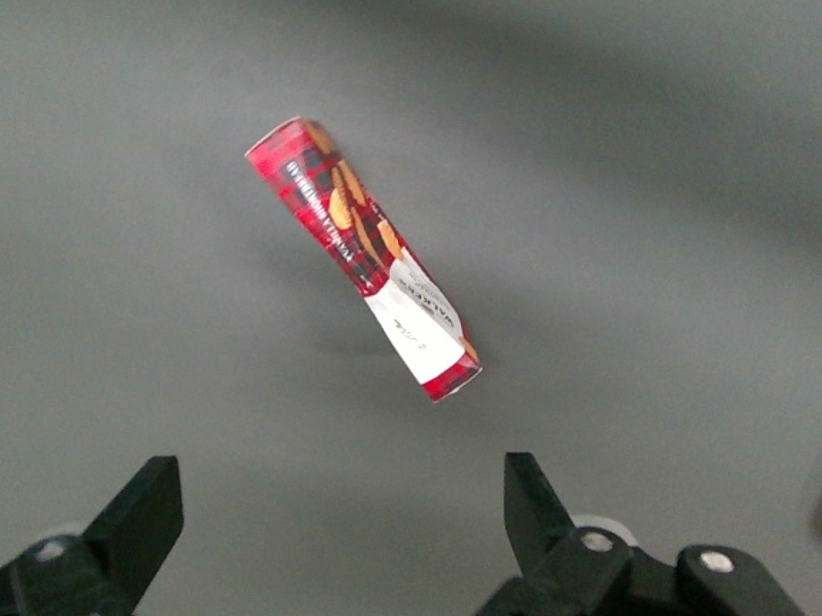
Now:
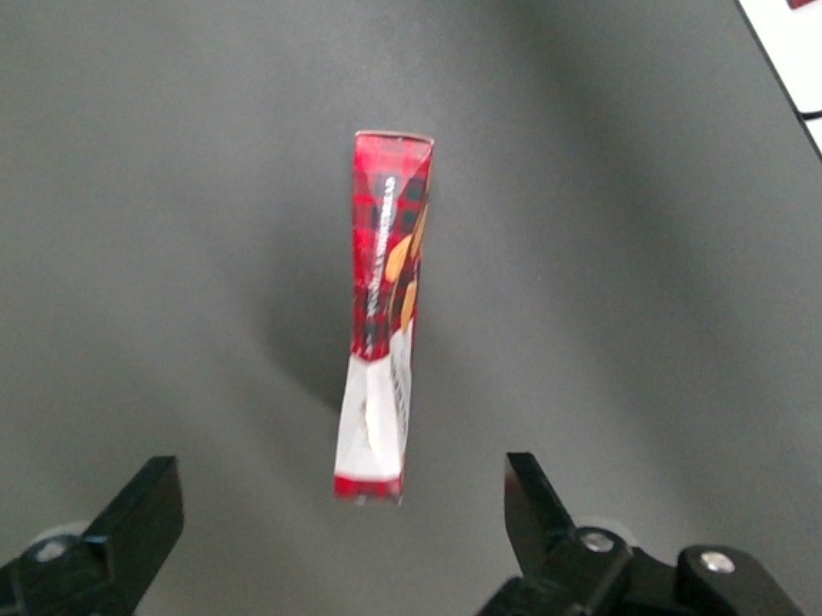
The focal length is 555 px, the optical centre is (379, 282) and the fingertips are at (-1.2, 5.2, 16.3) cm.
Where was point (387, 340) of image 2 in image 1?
[381, 270]
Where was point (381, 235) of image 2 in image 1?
[314, 204]
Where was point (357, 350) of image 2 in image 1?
[363, 291]
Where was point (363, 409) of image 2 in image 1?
[398, 324]
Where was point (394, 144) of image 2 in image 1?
[275, 140]
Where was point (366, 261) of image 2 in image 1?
[319, 228]
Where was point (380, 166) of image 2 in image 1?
[277, 161]
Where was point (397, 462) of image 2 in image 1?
[457, 344]
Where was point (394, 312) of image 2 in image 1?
[378, 250]
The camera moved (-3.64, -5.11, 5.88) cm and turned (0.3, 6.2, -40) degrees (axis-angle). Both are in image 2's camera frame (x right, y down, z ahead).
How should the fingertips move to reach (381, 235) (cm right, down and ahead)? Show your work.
Same point in image 1: (314, 204)
Lens distortion: small
Without the rotation = (314, 204) rotated by (-0.3, -6.2, 40) degrees = (323, 162)
Parallax in y = 162 - 235 = -73 px
Pixels from centre = 162 - 282 = -120 px
Depth = (focal length * move down - pixels from centre * move ahead) / parallax = (555 * (-5.11) - (-120) * 5.88) / (-73) = (-2836.05 - (-705.6)) / (-73) = -2130.45 / (-73) = 29.2 cm
Right of the camera = (x - centre x) * depth / focal length = (381 - 379) * 29.2 / 555 = 0.1 cm
Down from the camera = (y - centre y) * depth / focal length = (235 - 282) * 29.2 / 555 = -2.5 cm
From the fingertips = (right, down, depth) - fingertips = (0.1, -2.5, 29.2) - (-1.2, 5.2, 16.3) = (1.3, -7.7, 12.9) cm
Between the fingers? no
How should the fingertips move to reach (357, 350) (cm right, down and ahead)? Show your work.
Same point in image 1: (363, 291)
Lens distortion: small
Without the rotation = (363, 291) rotated by (-0.3, -6.2, 40) degrees = (304, 261)
Parallax in y = 261 - 350 = -89 px
Pixels from centre = 261 - 282 = -21 px
Depth = (focal length * move down - pixels from centre * move ahead) / parallax = (555 * (-5.11) - (-21) * 5.88) / (-89) = (-2836.05 - (-123.48)) / (-89) = -2712.57 / (-89) = 30.5 cm
Right of the camera = (x - centre x) * depth / focal length = (357 - 379) * 30.5 / 555 = -1.2 cm
Down from the camera = (y - centre y) * depth / focal length = (350 - 282) * 30.5 / 555 = 3.7 cm
From the fingertips = (right, down, depth) - fingertips = (-1.2, 3.7, 30.5) - (-1.2, 5.2, 16.3) = (0.0, -1.5, 14.2) cm
Between the fingers? no
